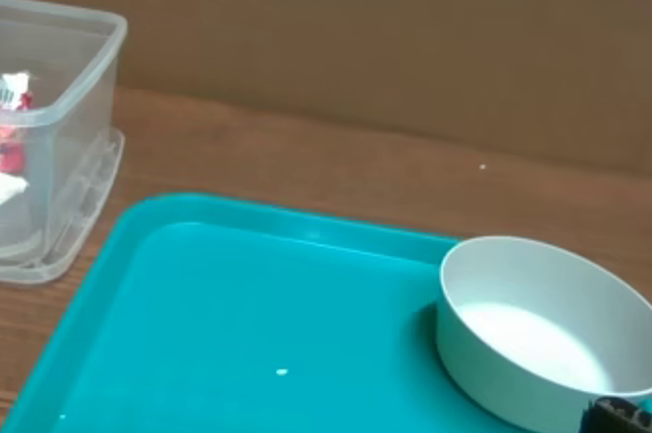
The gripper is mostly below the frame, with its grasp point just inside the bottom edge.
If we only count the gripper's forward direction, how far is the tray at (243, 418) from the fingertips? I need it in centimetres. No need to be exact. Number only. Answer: 15
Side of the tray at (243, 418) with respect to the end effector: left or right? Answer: left
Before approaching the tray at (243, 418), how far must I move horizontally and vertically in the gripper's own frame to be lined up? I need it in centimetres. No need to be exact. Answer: left: 1, down: 15
